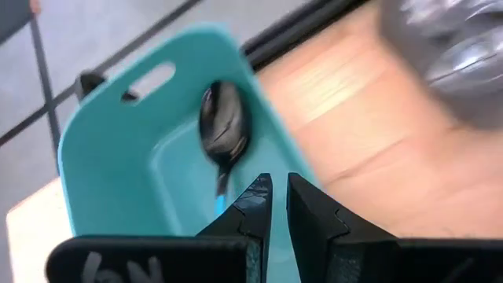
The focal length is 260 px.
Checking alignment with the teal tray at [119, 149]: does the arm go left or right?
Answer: left
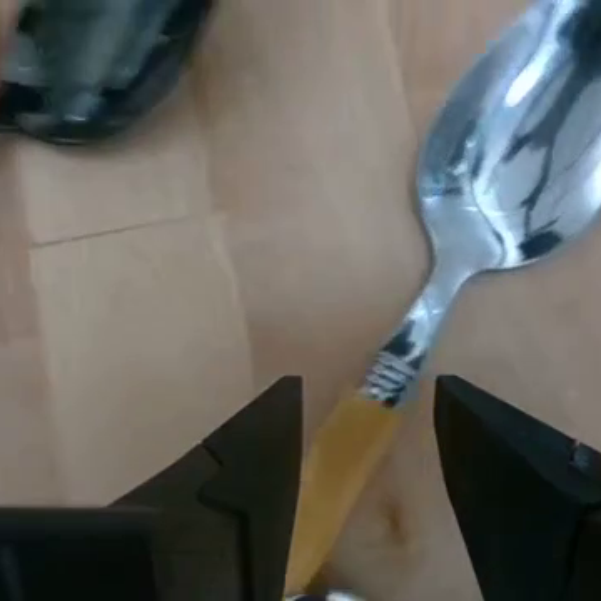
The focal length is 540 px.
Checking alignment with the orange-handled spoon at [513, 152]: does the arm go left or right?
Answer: right
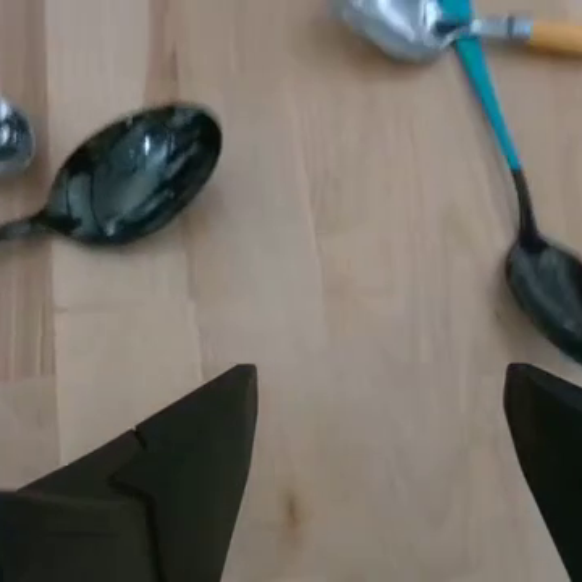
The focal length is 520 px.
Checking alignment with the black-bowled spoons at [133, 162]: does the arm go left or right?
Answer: left
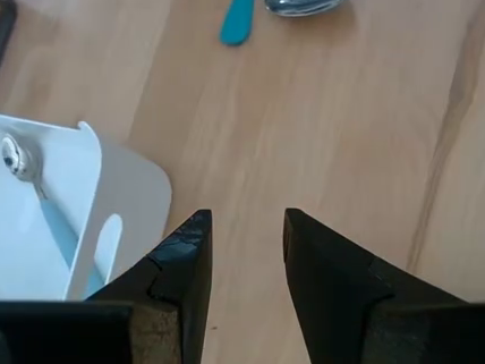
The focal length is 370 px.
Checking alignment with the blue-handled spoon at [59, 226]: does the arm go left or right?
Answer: left
